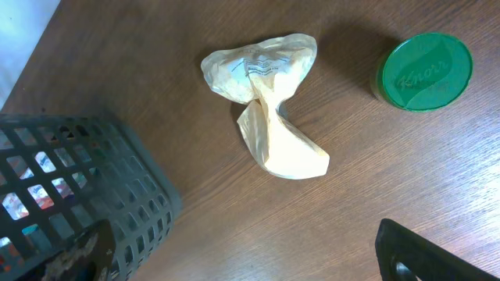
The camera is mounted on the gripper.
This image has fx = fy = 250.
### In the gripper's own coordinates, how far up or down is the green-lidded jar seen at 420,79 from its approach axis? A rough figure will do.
up by 3 centimetres

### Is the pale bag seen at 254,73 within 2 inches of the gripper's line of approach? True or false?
true

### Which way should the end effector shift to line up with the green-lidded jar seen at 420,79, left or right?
right

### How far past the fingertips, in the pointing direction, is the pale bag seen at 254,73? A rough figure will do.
around 20 centimetres

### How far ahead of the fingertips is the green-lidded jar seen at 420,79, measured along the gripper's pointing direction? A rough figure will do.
around 15 centimetres

